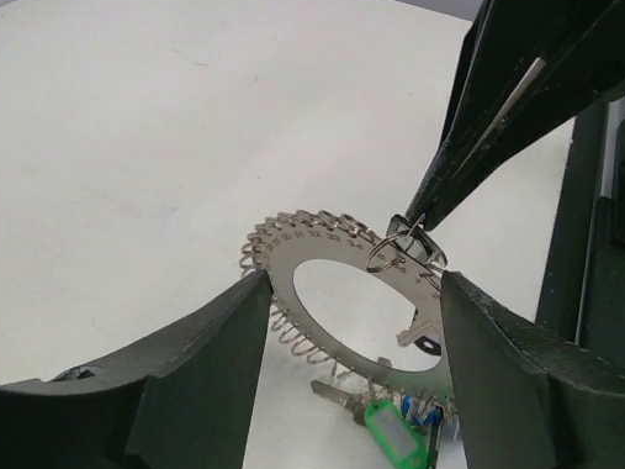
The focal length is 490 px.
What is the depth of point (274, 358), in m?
0.33
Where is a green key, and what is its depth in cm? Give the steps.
Location: (401, 443)
Opposite edges: (369, 406), (424, 468)
Apparent span = sqrt((424 - 369)**2 + (468 - 406)**2) = 83 px
True span ~ 4.8 cm
Depth = focal length * true span / apparent span = 490 * 4.8 / 83 = 28.3 cm
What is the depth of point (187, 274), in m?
0.36
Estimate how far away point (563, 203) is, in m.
0.46
